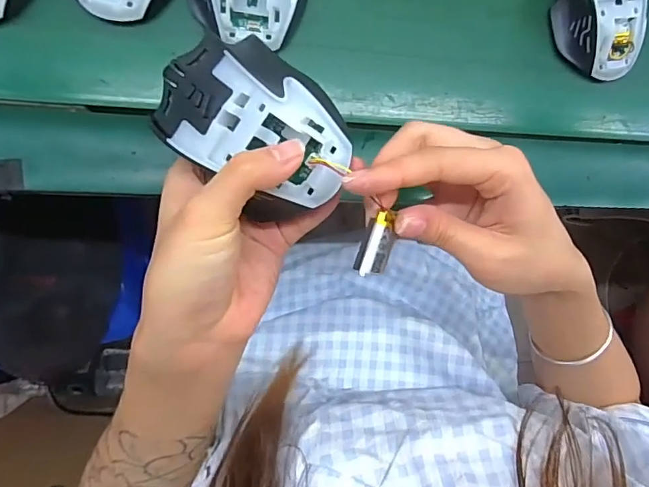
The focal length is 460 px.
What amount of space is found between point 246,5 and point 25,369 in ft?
1.314

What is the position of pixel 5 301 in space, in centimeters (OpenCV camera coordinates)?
(-26.2, 4.6, 45.4)

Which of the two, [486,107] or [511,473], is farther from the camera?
[486,107]

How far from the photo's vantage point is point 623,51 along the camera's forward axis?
314 mm

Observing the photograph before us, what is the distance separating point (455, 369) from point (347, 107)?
0.752ft

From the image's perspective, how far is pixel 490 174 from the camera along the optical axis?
0.200m

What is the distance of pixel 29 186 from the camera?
31.3 centimetres

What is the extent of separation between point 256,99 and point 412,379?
28.0 cm

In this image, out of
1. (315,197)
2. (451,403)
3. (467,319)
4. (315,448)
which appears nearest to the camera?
(315,197)

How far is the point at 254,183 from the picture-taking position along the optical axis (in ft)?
0.667

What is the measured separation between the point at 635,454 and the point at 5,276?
486mm

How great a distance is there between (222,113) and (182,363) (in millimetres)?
115

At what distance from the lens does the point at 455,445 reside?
0.261 meters

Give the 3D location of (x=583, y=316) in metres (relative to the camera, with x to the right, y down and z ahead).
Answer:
(0.167, 0.047, 0.278)

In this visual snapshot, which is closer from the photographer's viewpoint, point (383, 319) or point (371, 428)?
point (371, 428)

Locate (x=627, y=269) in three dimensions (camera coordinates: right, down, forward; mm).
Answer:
(787, 69, 1096)

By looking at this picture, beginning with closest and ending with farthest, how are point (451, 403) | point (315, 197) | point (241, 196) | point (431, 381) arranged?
point (241, 196) → point (315, 197) → point (451, 403) → point (431, 381)

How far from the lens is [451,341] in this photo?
389mm

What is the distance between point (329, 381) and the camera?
40.1 centimetres

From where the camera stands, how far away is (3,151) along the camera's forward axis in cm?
31.2

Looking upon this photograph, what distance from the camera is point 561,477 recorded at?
0.750 ft

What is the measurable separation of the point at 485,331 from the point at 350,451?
0.810 feet

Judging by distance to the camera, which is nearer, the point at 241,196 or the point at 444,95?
the point at 241,196
